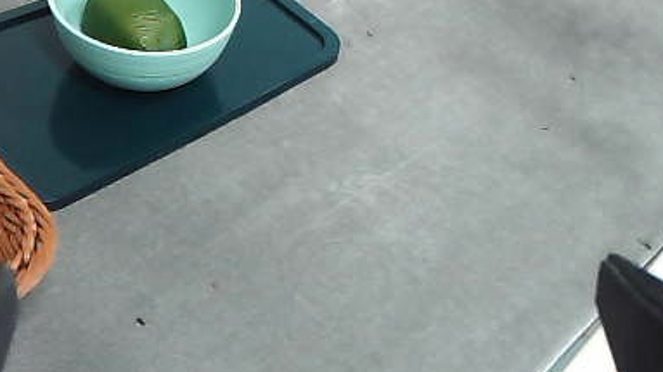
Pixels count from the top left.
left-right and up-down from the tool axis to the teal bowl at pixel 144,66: 10.4cm left / 8.4cm down
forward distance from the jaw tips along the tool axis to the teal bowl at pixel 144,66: 35.5cm
